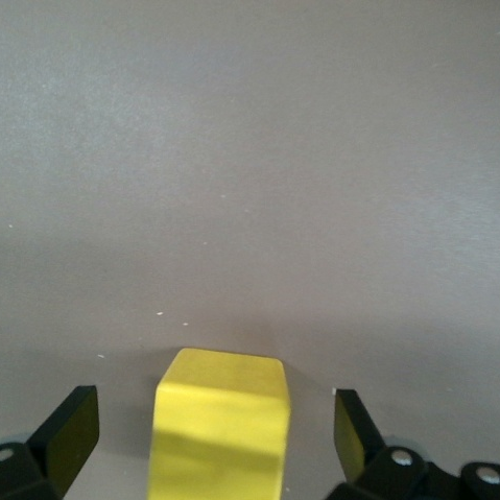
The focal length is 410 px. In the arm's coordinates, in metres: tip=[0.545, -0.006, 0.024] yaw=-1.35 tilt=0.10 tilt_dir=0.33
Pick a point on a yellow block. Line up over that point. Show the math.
Yellow block: pixel (221, 427)
Where the gripper would land: (220, 399)
Error right in the image ≈ 0.003 m
Error up in the image ≈ -0.002 m
Image right, in the arm's axes = (cos(yaw), sin(yaw)) = (cos(-1.35), sin(-1.35)) = (0.219, -0.976)
Image up, in the arm's axes = (-sin(yaw), cos(yaw)) = (0.976, 0.219)
Move = error right · image right + error up · image up = 0.003 · (0.219, -0.976) + (-0.002) · (0.976, 0.219) = (-0.001, -0.003) m
Target = tip + move = (0.545, -0.006) + (-0.001, -0.003) = (0.544, -0.009) m
Length of the move = √((-0.001)² + (-0.003)²) = 0.003 m
Lined up to begin with (within 0.02 m)? 0.003 < 0.02, so yes
